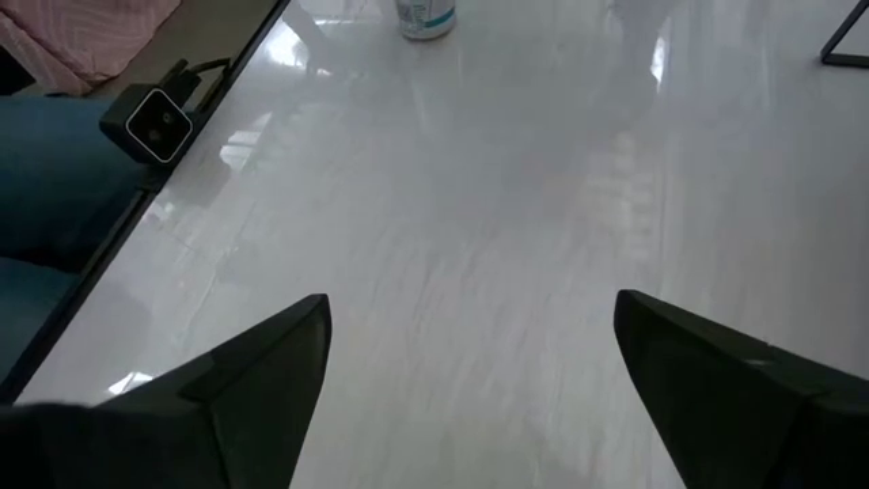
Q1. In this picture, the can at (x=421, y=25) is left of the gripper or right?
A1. left

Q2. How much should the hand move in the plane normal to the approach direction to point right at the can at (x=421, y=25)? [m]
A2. left: 0.019, up: 0.099

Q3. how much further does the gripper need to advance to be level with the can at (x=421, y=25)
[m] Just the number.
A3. 0.328

